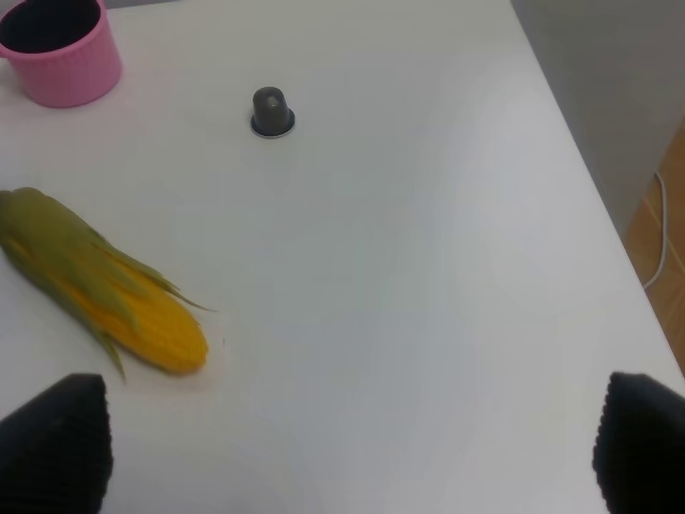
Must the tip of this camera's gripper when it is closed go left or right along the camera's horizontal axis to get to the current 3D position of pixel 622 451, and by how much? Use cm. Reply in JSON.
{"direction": "right", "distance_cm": 4.4}

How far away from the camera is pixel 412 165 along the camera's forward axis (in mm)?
494

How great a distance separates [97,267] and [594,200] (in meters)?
0.34

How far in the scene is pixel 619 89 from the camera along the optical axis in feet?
2.90

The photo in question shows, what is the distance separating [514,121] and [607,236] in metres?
0.12

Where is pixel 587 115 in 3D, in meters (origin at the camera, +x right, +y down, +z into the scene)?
(0.349, -0.206, 0.919)

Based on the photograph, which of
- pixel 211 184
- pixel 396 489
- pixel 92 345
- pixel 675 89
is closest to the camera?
pixel 396 489

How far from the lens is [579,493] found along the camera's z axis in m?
0.35

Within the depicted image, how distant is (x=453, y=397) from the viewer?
15.10 inches

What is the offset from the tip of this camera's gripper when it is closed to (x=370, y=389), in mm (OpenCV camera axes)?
(14, 47, 270)

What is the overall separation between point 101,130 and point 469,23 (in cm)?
33.6

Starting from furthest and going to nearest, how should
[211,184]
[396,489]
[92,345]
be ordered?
[211,184] → [92,345] → [396,489]

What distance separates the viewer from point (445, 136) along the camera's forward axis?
0.51 m

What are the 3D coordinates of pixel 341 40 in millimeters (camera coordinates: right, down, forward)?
(2, -199, 584)

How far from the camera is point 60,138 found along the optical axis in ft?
1.74

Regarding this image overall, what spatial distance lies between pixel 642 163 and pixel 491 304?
0.75 metres

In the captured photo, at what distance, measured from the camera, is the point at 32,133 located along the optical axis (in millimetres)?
534

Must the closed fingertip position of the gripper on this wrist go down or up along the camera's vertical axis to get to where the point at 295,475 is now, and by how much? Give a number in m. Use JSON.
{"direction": "down", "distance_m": 0.089}

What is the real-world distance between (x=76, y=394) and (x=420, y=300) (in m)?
0.33

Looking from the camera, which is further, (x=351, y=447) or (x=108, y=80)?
(x=108, y=80)

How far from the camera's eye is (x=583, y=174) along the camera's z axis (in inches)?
18.87

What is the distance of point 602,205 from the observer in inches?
18.22

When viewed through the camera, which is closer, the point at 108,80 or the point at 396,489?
the point at 396,489

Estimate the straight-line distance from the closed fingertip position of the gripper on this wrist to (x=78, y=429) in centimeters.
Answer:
4.9

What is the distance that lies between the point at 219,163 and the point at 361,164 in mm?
111

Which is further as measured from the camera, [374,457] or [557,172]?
[557,172]

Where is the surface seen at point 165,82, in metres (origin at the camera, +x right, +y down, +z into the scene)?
(-0.152, -0.154, 0.563)
